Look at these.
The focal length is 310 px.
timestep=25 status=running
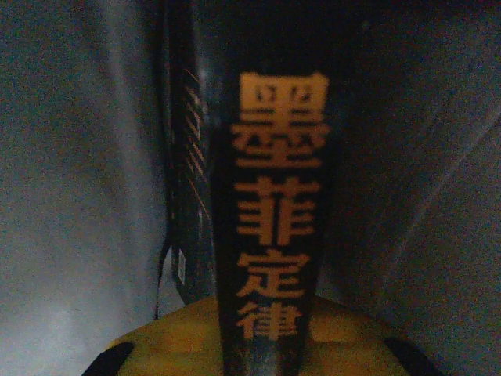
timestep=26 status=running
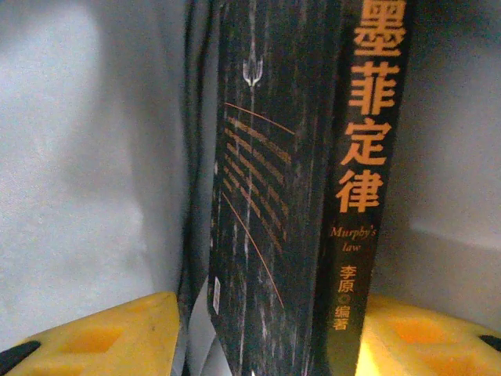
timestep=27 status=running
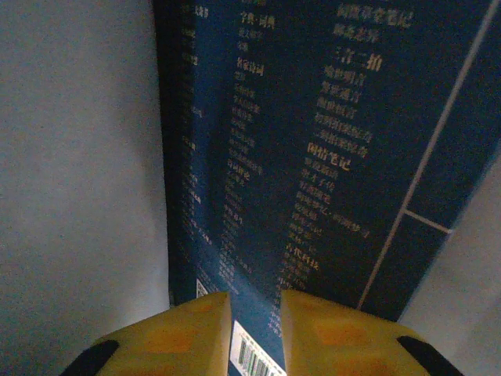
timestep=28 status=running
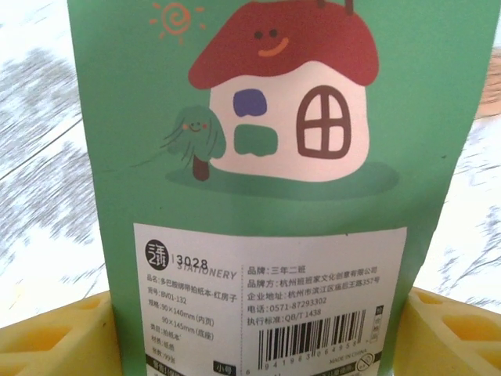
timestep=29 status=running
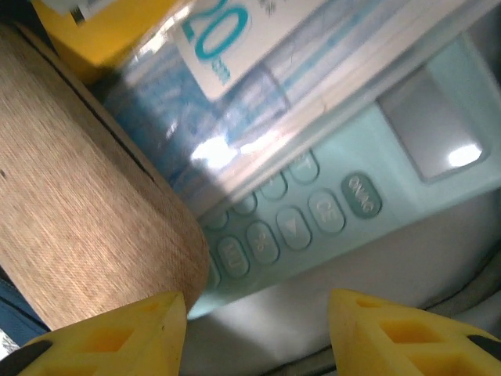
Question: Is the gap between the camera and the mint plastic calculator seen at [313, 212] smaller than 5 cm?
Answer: No

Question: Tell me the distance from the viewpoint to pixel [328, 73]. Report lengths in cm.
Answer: 11.1

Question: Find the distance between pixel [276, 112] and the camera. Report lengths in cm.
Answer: 11.7

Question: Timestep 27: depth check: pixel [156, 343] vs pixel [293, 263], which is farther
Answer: pixel [293, 263]

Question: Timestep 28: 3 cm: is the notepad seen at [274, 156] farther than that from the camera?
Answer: Yes

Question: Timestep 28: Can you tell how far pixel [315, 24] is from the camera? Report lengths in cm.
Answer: 5.3

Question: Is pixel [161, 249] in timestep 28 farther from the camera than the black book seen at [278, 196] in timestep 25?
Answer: Yes

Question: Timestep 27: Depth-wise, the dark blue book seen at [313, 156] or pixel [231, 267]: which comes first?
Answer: dark blue book seen at [313, 156]

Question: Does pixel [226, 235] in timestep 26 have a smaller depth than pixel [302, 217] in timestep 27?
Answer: No

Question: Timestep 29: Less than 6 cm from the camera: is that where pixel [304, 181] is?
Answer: No

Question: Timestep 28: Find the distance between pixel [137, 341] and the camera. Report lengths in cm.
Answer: 7.5

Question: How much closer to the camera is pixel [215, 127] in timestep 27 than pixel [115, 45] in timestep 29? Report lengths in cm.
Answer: 4.0

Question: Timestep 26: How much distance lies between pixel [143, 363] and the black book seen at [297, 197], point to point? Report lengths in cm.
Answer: 4.9

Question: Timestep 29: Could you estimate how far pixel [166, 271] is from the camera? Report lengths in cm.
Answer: 10.6

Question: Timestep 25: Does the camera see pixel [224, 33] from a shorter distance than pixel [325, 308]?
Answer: Yes

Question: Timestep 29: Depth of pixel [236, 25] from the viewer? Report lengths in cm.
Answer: 12.0

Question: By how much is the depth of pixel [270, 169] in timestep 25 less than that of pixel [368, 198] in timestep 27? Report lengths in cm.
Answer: 2.2

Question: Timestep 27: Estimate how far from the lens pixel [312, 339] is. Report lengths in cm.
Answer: 6.3

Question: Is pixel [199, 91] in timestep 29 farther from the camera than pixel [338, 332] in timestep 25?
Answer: Yes

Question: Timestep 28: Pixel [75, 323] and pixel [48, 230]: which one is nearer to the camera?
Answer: pixel [75, 323]

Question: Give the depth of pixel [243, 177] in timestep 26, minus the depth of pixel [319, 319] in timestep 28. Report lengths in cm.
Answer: 3.5

